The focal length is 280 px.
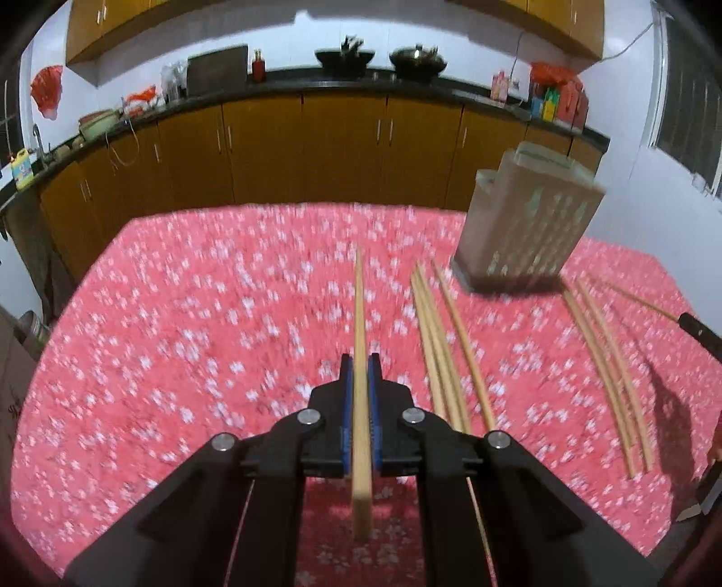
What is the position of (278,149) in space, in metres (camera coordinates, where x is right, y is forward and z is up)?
(-0.381, 1.129, 0.678)

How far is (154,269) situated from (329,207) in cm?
23.6

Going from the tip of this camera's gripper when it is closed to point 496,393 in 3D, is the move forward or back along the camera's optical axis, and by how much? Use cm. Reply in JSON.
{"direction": "forward", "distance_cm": 5.4}

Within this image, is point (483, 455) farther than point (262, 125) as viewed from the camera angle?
No

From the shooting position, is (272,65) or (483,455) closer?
(483,455)

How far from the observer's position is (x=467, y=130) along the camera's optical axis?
44.30 inches

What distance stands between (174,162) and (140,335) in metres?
1.336

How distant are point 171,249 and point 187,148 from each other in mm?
1163

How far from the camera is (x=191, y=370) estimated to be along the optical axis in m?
0.180

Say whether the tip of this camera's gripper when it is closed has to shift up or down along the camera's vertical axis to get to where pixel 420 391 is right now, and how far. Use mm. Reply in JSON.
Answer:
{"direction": "down", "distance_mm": 34}

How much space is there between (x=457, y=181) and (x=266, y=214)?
4.246 ft

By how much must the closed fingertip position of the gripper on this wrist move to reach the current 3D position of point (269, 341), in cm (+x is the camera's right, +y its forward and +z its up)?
(-7.0, 7.7, -0.2)

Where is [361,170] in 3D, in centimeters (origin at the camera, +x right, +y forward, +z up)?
(0.6, 126.0, 60.8)

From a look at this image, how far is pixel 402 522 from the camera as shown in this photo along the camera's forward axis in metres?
0.121

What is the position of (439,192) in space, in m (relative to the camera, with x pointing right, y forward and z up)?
(0.427, 1.382, 0.552)

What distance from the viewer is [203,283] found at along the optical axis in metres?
0.246

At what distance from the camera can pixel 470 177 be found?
4.332 feet

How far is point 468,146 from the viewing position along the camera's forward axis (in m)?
1.193

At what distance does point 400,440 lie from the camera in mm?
74

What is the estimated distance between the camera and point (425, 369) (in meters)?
0.200

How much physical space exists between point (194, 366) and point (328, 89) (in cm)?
121.9

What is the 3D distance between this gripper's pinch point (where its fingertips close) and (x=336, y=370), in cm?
6.9

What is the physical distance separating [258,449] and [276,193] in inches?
55.27

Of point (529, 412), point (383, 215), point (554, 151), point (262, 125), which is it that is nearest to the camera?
point (529, 412)

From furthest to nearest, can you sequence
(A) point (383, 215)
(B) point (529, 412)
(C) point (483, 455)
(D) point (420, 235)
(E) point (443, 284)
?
(A) point (383, 215)
(D) point (420, 235)
(E) point (443, 284)
(B) point (529, 412)
(C) point (483, 455)

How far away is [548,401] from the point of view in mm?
177

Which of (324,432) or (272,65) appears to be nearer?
(324,432)
